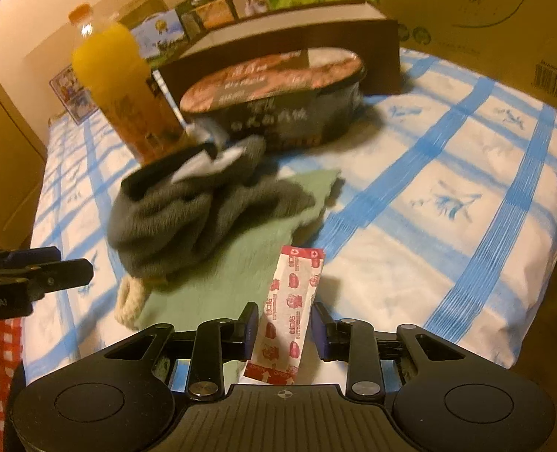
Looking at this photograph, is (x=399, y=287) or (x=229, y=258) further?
(x=229, y=258)

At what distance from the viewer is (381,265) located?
0.200m

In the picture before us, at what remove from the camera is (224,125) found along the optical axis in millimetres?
274

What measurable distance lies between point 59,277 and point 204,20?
2.878ft

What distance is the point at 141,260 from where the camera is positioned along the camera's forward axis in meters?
0.198

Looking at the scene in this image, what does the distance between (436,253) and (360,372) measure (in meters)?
0.166

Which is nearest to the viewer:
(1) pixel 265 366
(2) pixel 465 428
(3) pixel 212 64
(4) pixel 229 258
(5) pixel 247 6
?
(2) pixel 465 428

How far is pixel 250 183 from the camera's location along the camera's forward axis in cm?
24.0

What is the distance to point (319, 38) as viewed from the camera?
0.954ft

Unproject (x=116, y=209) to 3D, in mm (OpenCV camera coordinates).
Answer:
(-138, -16, 207)

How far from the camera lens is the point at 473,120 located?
0.890 feet

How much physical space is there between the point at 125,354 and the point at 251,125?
25.2 centimetres

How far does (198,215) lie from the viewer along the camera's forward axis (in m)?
0.191

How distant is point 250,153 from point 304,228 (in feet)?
0.275

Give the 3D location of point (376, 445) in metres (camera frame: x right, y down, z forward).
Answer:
(0.018, 0.040, 0.037)

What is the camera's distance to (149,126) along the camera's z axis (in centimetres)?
31.7

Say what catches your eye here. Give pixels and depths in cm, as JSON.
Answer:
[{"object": "red-and-white printed plaster wrapper strip", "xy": [291, 312], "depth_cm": 14.3}, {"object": "flat pale-green cloth", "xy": [225, 279], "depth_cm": 20.8}]

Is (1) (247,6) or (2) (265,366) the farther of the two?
(1) (247,6)
